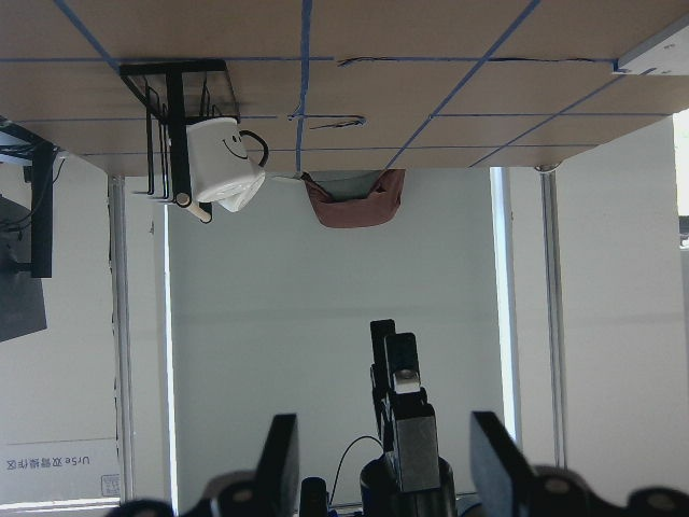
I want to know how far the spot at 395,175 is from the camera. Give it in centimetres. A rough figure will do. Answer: 243 cm from the camera.
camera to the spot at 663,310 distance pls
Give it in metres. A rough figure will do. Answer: Looks like 2.56 m.
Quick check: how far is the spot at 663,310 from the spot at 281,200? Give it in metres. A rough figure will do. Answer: About 2.03 m.
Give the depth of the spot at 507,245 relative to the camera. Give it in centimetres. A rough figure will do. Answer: 254 cm from the camera.
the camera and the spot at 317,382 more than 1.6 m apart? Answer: yes
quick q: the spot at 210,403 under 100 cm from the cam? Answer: no
